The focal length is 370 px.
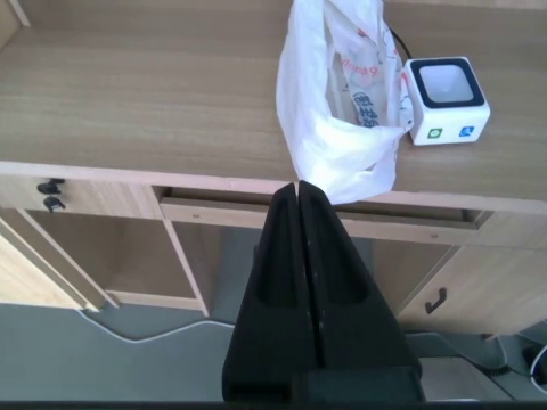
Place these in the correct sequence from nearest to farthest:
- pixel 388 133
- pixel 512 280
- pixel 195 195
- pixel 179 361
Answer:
pixel 388 133 → pixel 195 195 → pixel 512 280 → pixel 179 361

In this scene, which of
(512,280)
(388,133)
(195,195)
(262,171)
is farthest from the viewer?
(512,280)

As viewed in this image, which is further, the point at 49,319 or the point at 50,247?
the point at 49,319

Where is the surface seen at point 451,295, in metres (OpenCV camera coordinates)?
(0.394, 0.201, 0.837)

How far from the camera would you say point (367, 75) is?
0.62m

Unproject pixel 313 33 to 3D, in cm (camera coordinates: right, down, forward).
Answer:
(5.0, -21.6, 47.5)

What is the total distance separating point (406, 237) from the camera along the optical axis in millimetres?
636

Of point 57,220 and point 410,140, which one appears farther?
point 57,220

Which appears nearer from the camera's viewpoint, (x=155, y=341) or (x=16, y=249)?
(x=16, y=249)

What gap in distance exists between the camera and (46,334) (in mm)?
1108

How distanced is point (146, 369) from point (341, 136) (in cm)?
96.3

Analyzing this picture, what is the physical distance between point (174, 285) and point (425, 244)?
678 millimetres

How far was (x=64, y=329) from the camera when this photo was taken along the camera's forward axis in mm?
1116

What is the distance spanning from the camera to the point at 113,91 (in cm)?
59.6

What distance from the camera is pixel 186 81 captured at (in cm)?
61.8

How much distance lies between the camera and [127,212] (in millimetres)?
636

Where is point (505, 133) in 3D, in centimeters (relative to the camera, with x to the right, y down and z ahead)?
(34.8, -10.7, 57.4)

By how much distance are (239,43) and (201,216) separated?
0.33 meters

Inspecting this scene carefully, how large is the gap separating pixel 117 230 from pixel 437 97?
0.93 metres

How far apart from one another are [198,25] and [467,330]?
1.02m

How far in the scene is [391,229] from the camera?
0.62 m

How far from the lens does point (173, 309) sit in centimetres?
116.8

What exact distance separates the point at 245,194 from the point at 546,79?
550 millimetres
